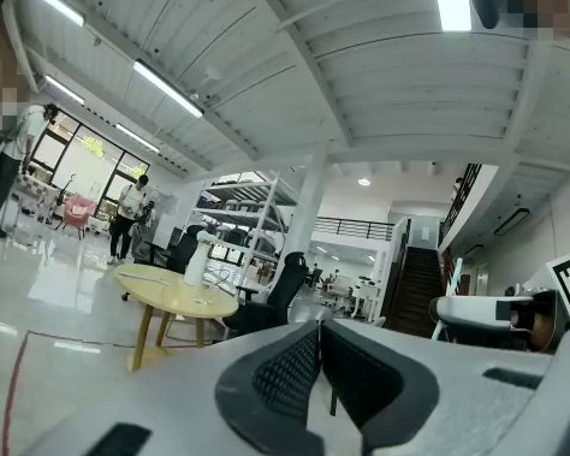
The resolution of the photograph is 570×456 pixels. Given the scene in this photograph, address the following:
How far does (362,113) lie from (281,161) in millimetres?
1601

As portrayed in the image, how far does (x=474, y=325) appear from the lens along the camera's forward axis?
3.80 inches

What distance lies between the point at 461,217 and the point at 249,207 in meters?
4.407

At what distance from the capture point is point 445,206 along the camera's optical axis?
5.866 meters

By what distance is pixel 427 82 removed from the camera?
3.788 feet

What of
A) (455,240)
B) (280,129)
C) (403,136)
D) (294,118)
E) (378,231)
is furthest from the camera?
(378,231)

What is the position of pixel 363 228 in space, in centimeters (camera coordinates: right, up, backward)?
(355.2, 0.8, -770.6)

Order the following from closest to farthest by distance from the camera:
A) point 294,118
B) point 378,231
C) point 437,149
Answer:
point 437,149
point 294,118
point 378,231

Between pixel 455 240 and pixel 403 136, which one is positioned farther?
pixel 455 240

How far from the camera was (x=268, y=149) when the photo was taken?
3448 millimetres

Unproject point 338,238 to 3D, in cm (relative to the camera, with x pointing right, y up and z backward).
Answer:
(246.6, -50.4, -813.3)

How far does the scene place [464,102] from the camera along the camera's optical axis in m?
1.089

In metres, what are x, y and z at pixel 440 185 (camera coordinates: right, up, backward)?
(6.269, 1.795, -5.682)

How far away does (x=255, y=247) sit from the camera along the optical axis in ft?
7.027

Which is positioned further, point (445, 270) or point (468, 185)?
point (445, 270)

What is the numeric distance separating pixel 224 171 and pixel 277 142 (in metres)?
1.826

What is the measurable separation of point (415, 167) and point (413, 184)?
74.7cm

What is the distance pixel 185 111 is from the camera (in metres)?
2.917

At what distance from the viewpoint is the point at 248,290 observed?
1.853 metres

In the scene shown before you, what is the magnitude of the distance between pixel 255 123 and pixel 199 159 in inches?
99.39

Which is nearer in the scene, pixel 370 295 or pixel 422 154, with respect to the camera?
pixel 422 154

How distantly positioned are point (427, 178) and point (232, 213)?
25.564ft

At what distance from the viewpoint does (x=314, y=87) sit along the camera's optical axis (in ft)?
5.306
